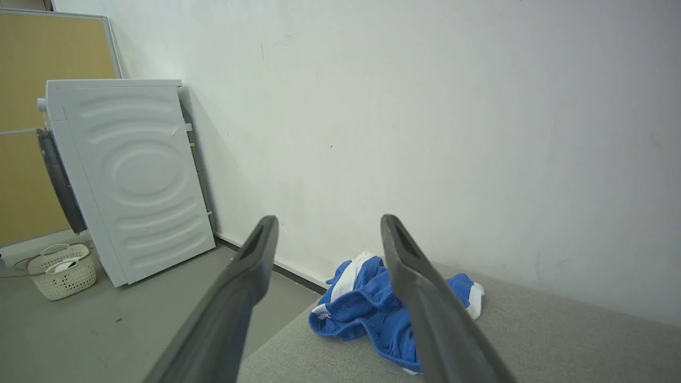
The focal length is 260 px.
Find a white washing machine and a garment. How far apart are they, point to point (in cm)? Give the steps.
White washing machine: at (127, 181), depth ≈ 97.5 cm
Garment: at (366, 308), depth ≈ 34.3 cm
Difference across the image ≈ 86.1 cm
Depth difference = 97.5 - 34.3 = 63.2 cm
Distance = sqrt(difference across the image^2 + depth difference^2) = sqrt(86.1^2 + 63.2^2) = 106.8 cm
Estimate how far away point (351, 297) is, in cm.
35.4
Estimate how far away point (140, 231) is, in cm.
102.6
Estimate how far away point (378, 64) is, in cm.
56.3
